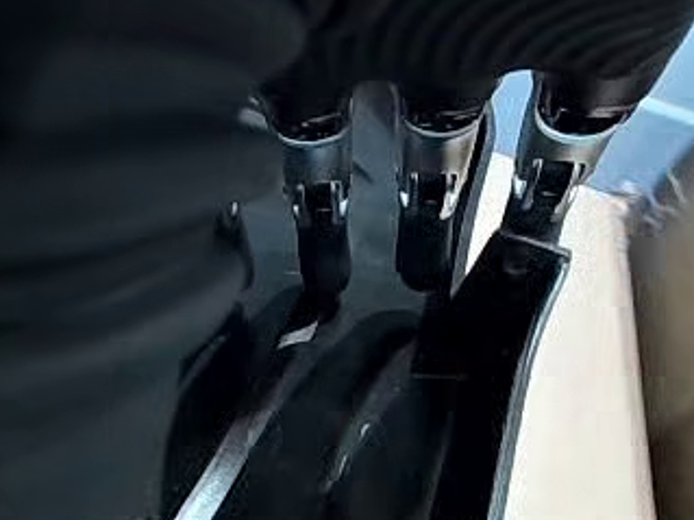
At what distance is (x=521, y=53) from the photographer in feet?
0.280

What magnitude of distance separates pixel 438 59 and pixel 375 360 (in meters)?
0.077

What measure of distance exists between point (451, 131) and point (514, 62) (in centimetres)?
3.8

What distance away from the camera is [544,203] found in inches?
5.43

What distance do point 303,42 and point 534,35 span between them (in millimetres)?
33

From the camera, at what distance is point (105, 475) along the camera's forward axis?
61 mm

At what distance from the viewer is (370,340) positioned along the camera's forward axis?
0.500 feet

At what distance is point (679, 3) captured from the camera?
0.271 feet

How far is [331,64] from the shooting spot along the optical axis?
8.6 cm

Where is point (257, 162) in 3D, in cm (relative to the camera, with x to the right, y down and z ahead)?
(-0.8, -0.8, 6.4)

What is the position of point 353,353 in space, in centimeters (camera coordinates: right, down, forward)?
(0.1, 2.0, 14.9)

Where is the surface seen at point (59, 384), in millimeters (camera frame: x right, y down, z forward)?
(-23, 10, 54)

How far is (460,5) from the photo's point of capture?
79 millimetres

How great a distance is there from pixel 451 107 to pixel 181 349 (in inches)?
2.99

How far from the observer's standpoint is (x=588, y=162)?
13.1 centimetres

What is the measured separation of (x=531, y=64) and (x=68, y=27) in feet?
0.193

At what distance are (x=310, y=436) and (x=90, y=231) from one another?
3.52 inches

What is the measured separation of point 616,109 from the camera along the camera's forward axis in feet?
0.394
